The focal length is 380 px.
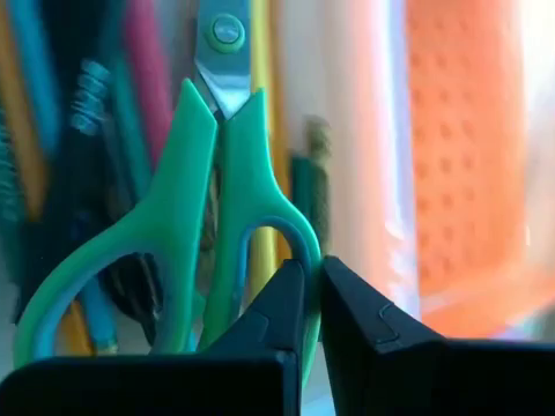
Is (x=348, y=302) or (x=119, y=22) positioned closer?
(x=348, y=302)

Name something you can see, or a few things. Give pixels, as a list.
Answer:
- green scissors [176,206]

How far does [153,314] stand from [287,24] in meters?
0.108

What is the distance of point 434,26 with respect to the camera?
0.168m

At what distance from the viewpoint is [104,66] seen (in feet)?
0.348

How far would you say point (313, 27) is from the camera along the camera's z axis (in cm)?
13.7

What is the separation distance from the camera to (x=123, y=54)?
10.7 centimetres

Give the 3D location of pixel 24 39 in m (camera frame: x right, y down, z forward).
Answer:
(-0.068, -0.045, 0.099)

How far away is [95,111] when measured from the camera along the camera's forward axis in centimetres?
10.6

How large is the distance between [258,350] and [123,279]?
0.223 feet

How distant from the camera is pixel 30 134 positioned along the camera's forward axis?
0.102 m

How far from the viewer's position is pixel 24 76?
10.0cm

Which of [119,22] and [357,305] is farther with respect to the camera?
[119,22]

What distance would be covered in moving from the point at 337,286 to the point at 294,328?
2.1 centimetres

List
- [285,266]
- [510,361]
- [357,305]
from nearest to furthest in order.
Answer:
[510,361] → [357,305] → [285,266]

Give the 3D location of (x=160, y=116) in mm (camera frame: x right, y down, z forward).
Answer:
(-35, -27, 111)

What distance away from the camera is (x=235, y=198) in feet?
0.315
